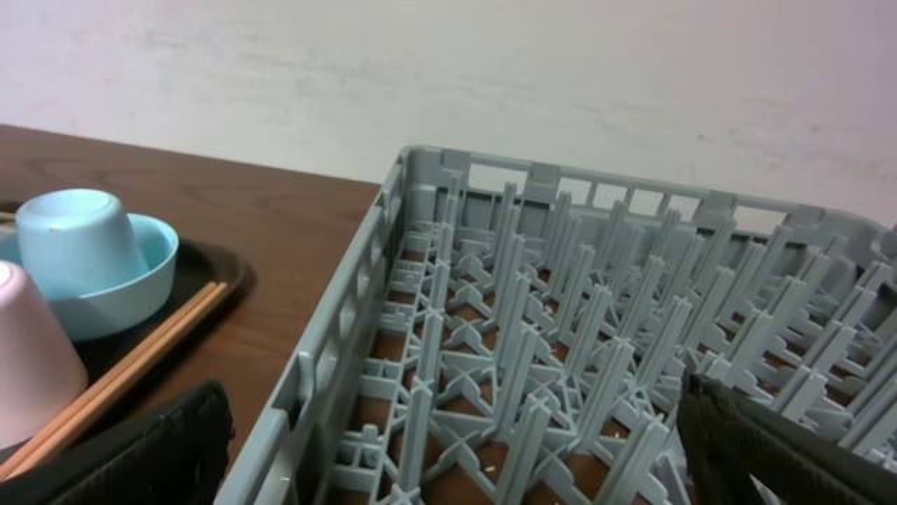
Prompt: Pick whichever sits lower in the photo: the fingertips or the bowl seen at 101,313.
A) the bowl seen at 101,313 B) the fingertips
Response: B

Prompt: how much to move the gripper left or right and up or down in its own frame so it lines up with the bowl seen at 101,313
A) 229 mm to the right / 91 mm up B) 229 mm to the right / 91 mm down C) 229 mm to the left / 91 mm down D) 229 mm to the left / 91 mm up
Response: C

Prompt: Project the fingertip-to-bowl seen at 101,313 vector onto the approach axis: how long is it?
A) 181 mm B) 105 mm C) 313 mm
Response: A

